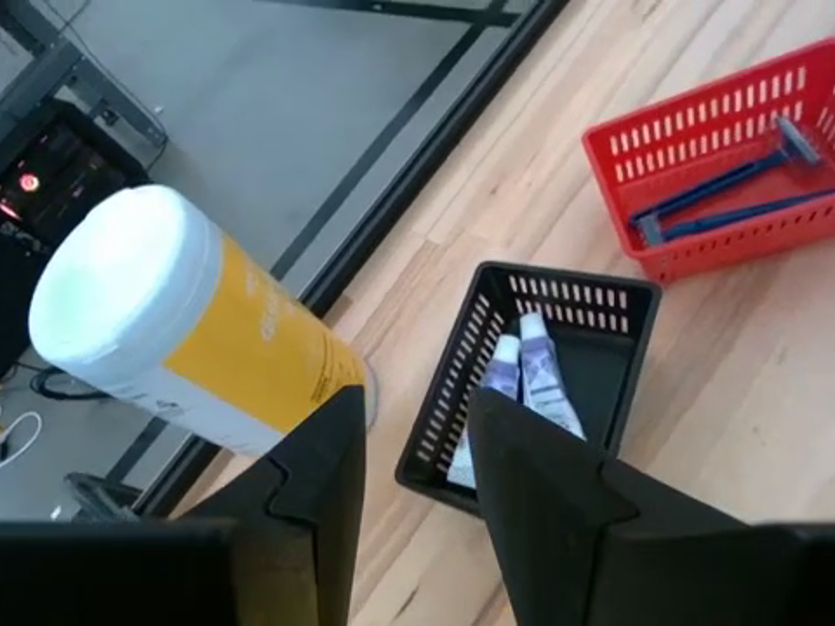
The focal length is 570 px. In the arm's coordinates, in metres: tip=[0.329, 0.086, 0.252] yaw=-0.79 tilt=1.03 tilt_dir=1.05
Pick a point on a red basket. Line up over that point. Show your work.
Red basket: at (748, 166)
Where the gripper would land: (584, 611)
Offset right in the picture ≈ 0.163 m
Offset up in the picture ≈ 0.247 m
Picture right, in the arm's axes = (cos(yaw), sin(yaw)) = (cos(-0.79), sin(-0.79)) = (0.704, -0.710)
Picture up, in the arm's axes = (-sin(yaw), cos(yaw)) = (0.710, 0.704)
Move = offset right * picture right + offset up * picture up = 0.163 * (0.704, -0.710) + 0.247 * (0.710, 0.704) = (0.290, 0.058) m
New position = tip + move = (0.329, 0.086) + (0.290, 0.058) = (0.619, 0.144) m
Distance to move = sqrt(0.290^2 + 0.058^2) = 0.296 m
Lined up already (within 0.02 m)? 0.296 >= 0.02, so no
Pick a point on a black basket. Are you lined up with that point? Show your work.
Black basket: at (592, 376)
Where the gripper would land: (584, 611)
Offset right in the picture ≈ 0.035 m
Offset up in the picture ≈ 0.132 m
Picture right, in the arm's axes = (cos(yaw), sin(yaw)) = (cos(-0.79), sin(-0.79)) = (0.704, -0.710)
Picture up, in the arm's axes = (-sin(yaw), cos(yaw)) = (0.710, 0.704)
Move = offset right * picture right + offset up * picture up = 0.035 * (0.704, -0.710) + 0.132 * (0.710, 0.704) = (0.118, 0.068) m
New position = tip + move = (0.329, 0.086) + (0.118, 0.068) = (0.447, 0.154) m
Distance to move = sqrt(0.118^2 + 0.068^2) = 0.136 m
Lined up (within 0.02 m)? 0.136 >= 0.02, so no
